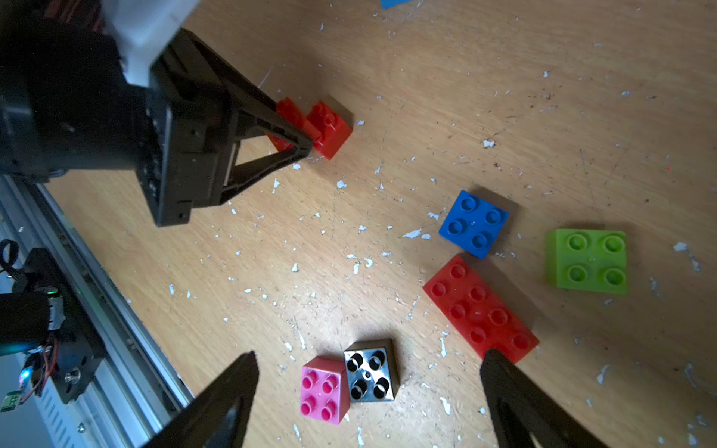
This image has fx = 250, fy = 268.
> Toward which side of the frame must the lego at (x=474, y=308) be moved to get to the green brick at (x=586, y=255)? Say left or right.
Right.
> In the photo, is the blue brick at (x=474, y=223) right or left of the green brick at (x=586, y=255)?
Left.
> Suppose the fingers open to 6 cm. Is the lego at (x=474, y=308) narrow enough to slip between them? Return a boolean.
True
> To get to the blue brick at (x=474, y=223), what vertical direction in the photo does the lego at (x=474, y=308) need to move in?
Up.
